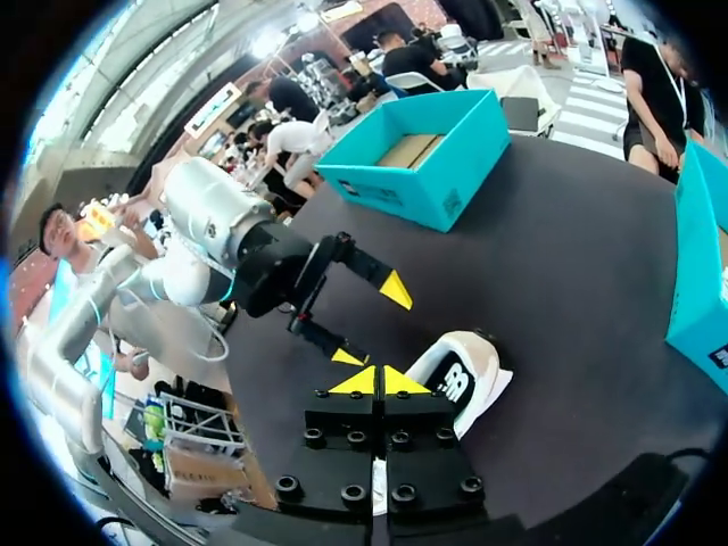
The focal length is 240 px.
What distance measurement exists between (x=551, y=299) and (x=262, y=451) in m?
0.62

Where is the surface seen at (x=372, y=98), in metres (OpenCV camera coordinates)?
(-0.152, -3.369, 3.514)

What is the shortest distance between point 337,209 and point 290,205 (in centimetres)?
211.7

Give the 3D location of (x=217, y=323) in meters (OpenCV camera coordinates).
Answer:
(-0.618, 0.166, 0.747)

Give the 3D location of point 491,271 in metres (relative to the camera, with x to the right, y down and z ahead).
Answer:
(0.165, -0.013, 0.328)

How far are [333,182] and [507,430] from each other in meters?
0.61

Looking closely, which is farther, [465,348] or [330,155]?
[330,155]

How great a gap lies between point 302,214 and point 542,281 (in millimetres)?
738

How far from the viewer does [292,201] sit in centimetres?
243.5

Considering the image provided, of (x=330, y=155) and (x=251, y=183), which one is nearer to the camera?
(x=330, y=155)

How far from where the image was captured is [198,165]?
0.23 metres

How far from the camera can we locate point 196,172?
0.720ft

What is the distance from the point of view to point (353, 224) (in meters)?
0.57

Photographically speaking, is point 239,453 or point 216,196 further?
point 239,453

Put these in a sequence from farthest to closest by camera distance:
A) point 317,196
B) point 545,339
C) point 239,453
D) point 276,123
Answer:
1. point 276,123
2. point 239,453
3. point 317,196
4. point 545,339

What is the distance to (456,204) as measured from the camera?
15.12 inches

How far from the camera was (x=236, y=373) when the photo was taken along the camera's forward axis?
22.44 inches

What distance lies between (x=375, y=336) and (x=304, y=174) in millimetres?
2160

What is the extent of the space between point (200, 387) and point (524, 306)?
8.725ft

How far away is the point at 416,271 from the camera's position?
40.3cm

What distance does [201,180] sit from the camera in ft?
0.71

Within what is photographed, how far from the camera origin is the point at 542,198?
12.83 inches

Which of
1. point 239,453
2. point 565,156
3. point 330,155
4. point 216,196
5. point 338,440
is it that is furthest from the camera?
point 239,453
